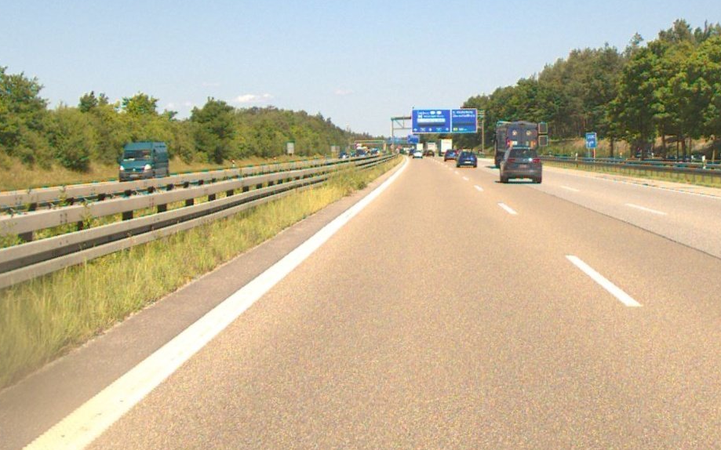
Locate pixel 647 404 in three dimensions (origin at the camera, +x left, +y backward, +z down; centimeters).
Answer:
(-173, -758, 103)

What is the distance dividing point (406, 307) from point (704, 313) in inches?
110

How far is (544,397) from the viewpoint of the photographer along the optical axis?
305 inches

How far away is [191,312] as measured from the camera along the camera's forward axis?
11.8 meters

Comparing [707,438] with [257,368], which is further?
[257,368]

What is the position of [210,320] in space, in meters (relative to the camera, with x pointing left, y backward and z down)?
(1.30, -11.30, 0.79)

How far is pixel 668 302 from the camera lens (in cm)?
1245

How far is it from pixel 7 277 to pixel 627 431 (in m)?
5.69

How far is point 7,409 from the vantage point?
7.65 meters

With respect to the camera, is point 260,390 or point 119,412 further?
point 260,390

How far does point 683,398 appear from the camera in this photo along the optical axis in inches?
304

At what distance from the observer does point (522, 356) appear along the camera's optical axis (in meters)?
9.31

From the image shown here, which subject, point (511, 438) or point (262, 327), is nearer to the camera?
point (511, 438)

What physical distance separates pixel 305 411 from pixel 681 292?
274 inches

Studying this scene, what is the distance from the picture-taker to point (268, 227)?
21.6 m

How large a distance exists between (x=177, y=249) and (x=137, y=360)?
584 cm

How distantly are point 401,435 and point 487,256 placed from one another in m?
11.3

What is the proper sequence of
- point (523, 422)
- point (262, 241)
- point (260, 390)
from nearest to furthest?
point (523, 422) < point (260, 390) < point (262, 241)

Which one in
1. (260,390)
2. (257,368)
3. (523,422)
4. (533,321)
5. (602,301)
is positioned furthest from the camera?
(602,301)

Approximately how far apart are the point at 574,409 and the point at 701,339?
305cm

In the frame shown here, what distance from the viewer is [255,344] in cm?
988

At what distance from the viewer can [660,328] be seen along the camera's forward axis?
35.1 feet

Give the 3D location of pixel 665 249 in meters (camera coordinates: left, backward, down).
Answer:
(-4.55, -18.67, 0.36)
